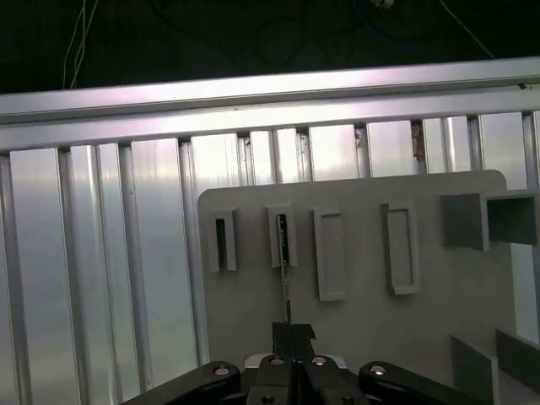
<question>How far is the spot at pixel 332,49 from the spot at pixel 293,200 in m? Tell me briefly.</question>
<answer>Around 0.987 m.</answer>
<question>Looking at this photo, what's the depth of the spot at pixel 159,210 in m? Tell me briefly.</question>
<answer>Depth: 0.224 m.</answer>
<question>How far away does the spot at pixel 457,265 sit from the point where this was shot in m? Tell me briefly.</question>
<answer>0.222 m from the camera.</answer>
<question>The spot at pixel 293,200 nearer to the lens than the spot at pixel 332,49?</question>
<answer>Yes</answer>
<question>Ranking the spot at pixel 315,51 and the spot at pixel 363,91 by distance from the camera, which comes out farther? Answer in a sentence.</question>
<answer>That would be the spot at pixel 315,51.</answer>
